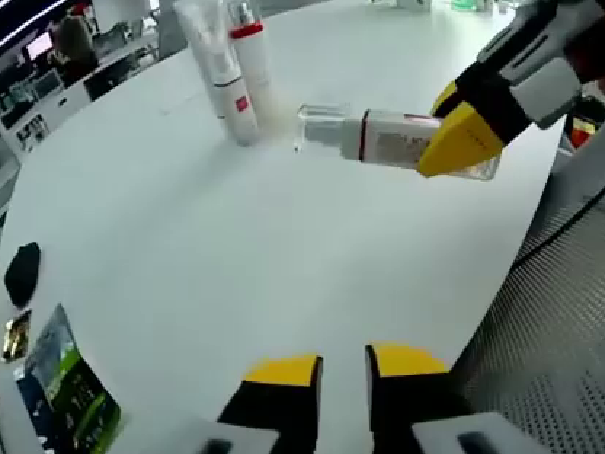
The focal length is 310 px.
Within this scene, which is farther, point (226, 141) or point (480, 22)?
point (480, 22)

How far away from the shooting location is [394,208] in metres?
0.248

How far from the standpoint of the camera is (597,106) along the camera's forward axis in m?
0.397

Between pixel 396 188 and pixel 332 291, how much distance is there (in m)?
0.114

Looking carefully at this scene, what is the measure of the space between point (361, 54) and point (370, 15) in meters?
0.463

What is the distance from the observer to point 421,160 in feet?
0.497

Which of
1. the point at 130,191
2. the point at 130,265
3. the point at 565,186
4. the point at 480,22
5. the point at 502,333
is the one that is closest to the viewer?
the point at 502,333

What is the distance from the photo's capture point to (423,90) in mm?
382

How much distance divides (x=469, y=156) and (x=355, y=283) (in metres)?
0.117

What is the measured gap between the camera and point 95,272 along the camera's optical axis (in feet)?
0.890

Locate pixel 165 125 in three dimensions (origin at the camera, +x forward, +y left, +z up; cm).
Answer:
(46.9, 24.0, 16.6)

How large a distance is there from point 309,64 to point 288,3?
10.018ft

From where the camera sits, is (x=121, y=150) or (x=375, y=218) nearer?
(x=375, y=218)

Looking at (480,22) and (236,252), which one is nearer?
(236,252)

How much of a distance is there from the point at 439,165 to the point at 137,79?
1.024m

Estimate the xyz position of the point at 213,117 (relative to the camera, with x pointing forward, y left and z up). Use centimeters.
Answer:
(44.4, 14.3, 16.7)

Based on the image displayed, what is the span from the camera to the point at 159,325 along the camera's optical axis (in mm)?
218

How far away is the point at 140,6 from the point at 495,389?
6144 millimetres

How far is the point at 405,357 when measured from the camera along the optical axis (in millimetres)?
95

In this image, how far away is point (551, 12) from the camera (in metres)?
0.089

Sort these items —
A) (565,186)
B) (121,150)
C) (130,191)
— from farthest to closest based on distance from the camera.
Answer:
1. (121,150)
2. (130,191)
3. (565,186)

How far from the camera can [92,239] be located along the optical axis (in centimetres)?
30.8

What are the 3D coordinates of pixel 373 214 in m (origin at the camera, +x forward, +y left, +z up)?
(0.248, -0.058, 0.010)
